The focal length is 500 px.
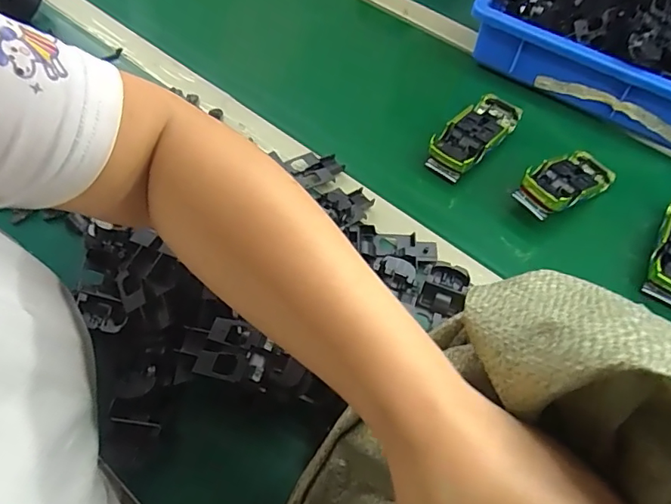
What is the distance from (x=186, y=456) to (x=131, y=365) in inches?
3.23

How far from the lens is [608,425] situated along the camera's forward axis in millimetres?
224

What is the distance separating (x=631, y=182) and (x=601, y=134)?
0.07 meters

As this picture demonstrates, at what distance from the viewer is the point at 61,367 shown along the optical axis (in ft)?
0.91

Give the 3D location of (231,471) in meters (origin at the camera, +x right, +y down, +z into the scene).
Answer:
(-0.075, 0.158, 0.360)

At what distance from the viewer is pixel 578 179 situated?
1.681ft

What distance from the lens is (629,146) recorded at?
614 mm

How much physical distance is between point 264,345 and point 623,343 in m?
0.24

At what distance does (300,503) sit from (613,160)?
22.49 inches

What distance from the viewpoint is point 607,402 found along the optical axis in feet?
0.73

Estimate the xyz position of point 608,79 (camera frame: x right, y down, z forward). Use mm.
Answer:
(312, -197, 567)

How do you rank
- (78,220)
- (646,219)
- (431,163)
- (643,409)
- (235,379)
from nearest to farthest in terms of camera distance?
(643,409), (235,379), (78,220), (431,163), (646,219)

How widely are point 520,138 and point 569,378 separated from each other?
584 millimetres

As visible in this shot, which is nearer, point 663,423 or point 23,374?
point 663,423

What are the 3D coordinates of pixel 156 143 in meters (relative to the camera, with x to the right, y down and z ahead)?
(-0.097, -0.059, 0.272)

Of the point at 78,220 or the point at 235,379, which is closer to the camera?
the point at 235,379

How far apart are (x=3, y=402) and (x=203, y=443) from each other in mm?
158

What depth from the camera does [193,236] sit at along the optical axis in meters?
0.26

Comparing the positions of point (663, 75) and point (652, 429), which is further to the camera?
point (663, 75)

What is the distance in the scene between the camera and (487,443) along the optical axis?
195mm

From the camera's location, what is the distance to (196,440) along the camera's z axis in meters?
0.36

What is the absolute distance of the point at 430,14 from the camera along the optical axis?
733 millimetres

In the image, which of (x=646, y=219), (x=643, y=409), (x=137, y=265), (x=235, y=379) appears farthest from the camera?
(x=646, y=219)
